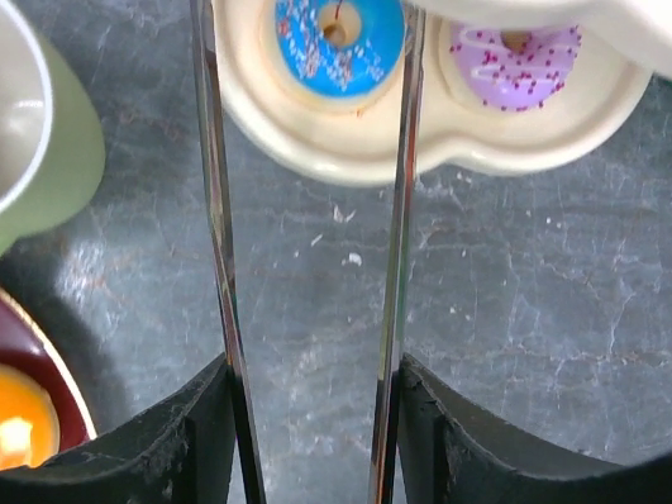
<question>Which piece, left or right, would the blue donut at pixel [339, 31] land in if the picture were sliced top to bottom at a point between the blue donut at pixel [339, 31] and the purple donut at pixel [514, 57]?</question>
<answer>left</answer>
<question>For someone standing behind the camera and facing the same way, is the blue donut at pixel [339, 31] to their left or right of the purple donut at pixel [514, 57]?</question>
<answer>left</answer>
